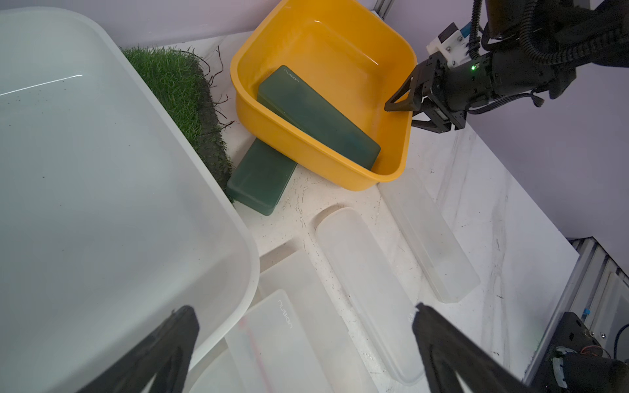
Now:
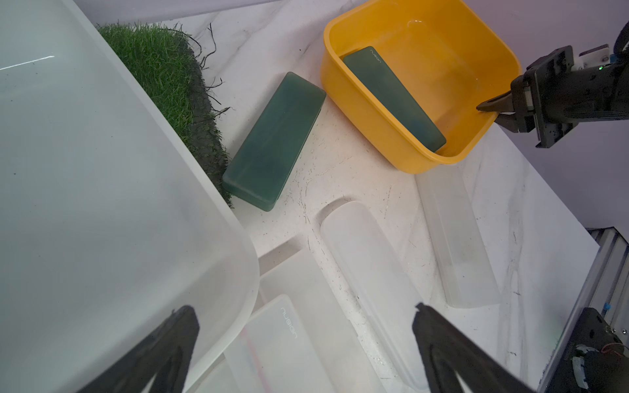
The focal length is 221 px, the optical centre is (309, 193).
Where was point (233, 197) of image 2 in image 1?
[236, 202]
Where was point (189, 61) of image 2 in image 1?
[199, 79]
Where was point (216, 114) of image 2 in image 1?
[222, 127]
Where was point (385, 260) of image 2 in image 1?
[374, 262]
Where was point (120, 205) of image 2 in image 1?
[134, 206]
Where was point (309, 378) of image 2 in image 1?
[302, 366]
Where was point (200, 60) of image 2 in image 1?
[208, 78]
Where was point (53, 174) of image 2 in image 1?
[77, 178]
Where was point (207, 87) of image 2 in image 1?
[215, 103]
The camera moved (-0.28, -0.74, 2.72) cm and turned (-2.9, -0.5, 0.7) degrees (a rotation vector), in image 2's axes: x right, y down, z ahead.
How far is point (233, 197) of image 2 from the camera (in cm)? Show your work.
Same point in image 1: (236, 202)
Lens distortion: small
Without the rotation = (236, 202) rotated by (2.9, 0.5, -0.7) degrees = (238, 192)
Shift in x = 238 - 233 = 5 px, too small to triangulate
Depth by eye ~ 28.1 cm
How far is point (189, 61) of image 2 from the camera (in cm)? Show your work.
Same point in image 1: (199, 79)
Lens distortion: small, but non-square pixels can throw off triangulation
Depth by eye ~ 28.6 cm
